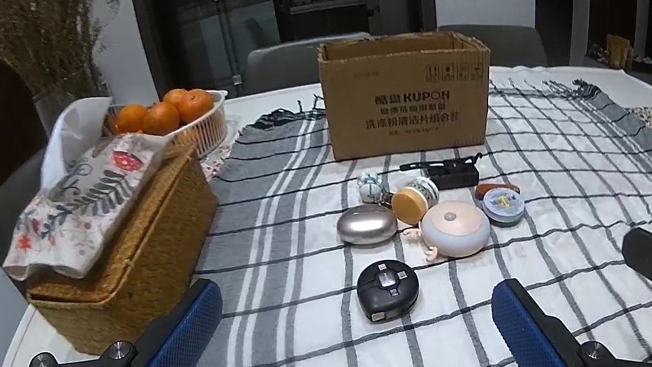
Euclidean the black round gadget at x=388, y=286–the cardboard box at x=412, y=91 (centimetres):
26.3
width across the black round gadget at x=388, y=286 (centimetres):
5.2
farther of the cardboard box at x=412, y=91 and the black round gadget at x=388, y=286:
cardboard box
